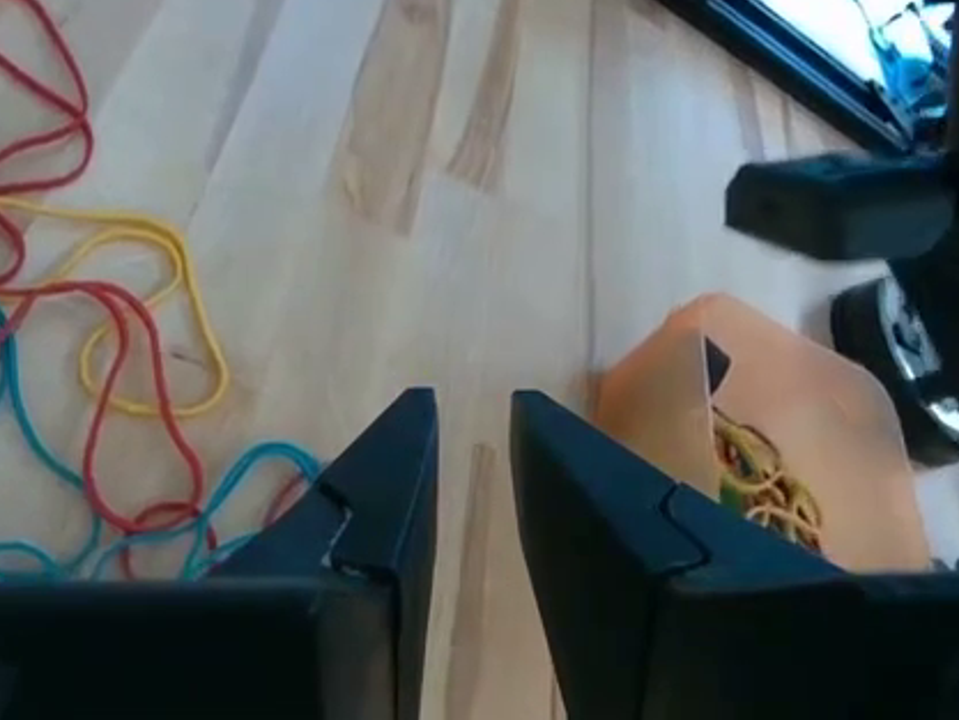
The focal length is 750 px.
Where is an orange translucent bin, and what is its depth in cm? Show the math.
Pixel: (794, 389)
Opposite edges: (635, 350), (917, 505)
Size in the image = sqrt((917 - 635)**2 + (505 - 350)**2) = 322 px
Actual size ~ 14.0 cm
Depth = focal length * actual size / size in the image = 750 * 14.0 / 322 = 32.6 cm
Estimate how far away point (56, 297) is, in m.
0.24
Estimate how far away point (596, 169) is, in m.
0.43
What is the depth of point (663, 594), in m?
0.06
